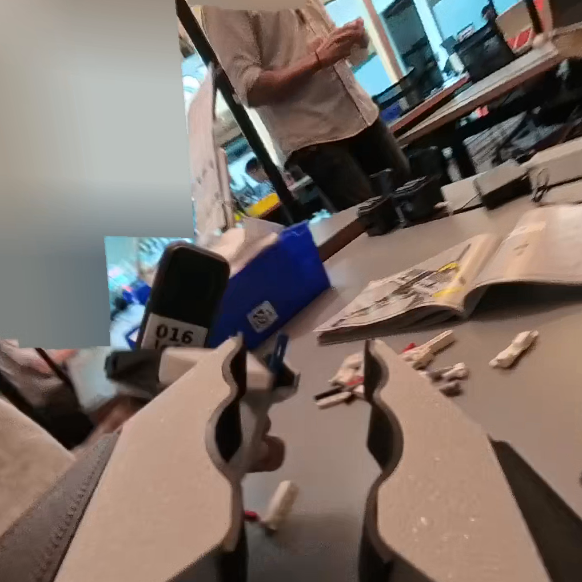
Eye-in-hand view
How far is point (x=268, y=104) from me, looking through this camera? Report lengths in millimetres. about 1886 millimetres
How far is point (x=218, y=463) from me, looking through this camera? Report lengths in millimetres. about 83 millimetres
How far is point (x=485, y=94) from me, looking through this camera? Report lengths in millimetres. about 1925 millimetres
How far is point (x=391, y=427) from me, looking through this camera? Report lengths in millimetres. about 94 millimetres
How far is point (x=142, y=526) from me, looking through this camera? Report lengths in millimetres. about 68 millimetres
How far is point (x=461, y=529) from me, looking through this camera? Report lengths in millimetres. about 66 millimetres
